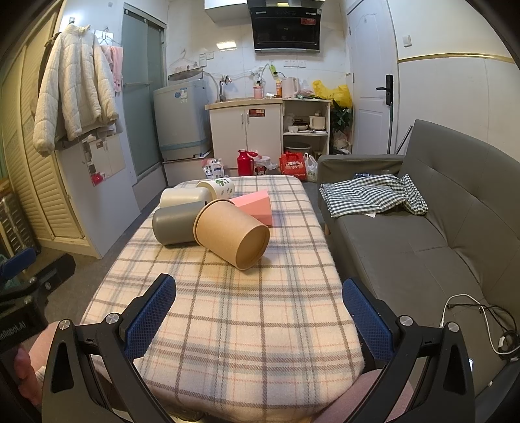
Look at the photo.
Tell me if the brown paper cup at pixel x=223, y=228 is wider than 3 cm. yes
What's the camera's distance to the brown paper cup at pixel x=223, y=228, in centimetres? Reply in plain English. 27.3 cm, roughly.
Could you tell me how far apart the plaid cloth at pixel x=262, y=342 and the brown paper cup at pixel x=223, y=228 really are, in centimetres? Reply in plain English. About 15.8 cm.
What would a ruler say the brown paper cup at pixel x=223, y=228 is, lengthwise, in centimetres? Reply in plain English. Looks like 11.6 cm.
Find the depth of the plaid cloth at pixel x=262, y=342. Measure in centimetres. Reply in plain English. Somewhere near 19.4 cm.
